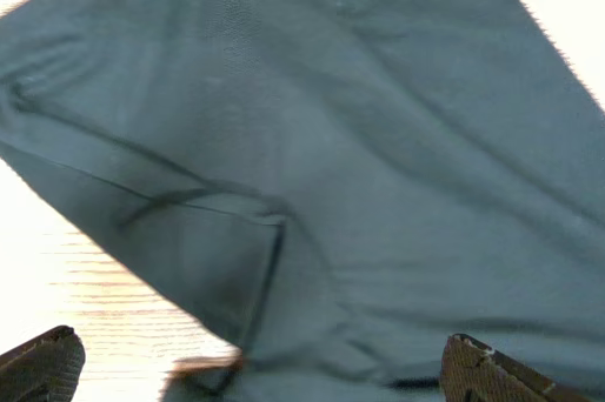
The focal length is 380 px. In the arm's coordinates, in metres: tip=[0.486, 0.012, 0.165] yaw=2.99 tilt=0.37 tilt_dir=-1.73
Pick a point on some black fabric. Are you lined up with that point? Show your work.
Black fabric: at (346, 163)
Going straight down, the gripper lands at: (260, 240)
Offset right in the image ≈ 0.058 m
Offset up in the image ≈ 0.053 m
Image right, in the arm's axes = (cos(yaw), sin(yaw)) = (cos(2.99), sin(2.99)) = (-0.989, 0.151)
Image up, in the arm's axes = (-sin(yaw), cos(yaw)) = (-0.151, -0.989)
Move = offset right · image right + offset up · image up = 0.058 · (-0.989, 0.151) + 0.053 · (-0.151, -0.989) = (-0.065, -0.044) m
Goal = tip + move = (0.486, 0.012) + (-0.065, -0.044) = (0.421, -0.032) m
Distance to move = √((-0.065)² + (-0.044)²) = 0.078 m
Lined up (within 0.02 m)? 0.078 ≥ 0.02, so no
